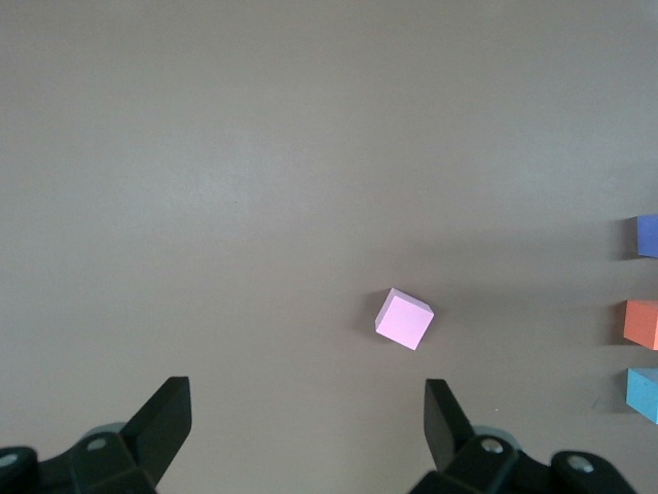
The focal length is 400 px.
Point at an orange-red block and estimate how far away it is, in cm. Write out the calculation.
Location: (641, 326)
Edges: (641, 301), (641, 344)
Span in the image = 344 - 301 = 43 px
Actual span: about 6.3 cm
Distance from the camera = focal length * actual span / span in the image = 400 * 6.3 / 43 = 58.6 cm
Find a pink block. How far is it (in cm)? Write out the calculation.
Location: (403, 321)
Edges: (381, 308), (425, 330)
Span in the image = sqrt((425 - 381)^2 + (330 - 308)^2) = 49 px
Actual span: about 7.0 cm
Distance from the camera = focal length * actual span / span in the image = 400 * 7.0 / 49 = 57.1 cm
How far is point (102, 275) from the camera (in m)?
0.644
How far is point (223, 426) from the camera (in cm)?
66.3
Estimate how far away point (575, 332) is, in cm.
62.2
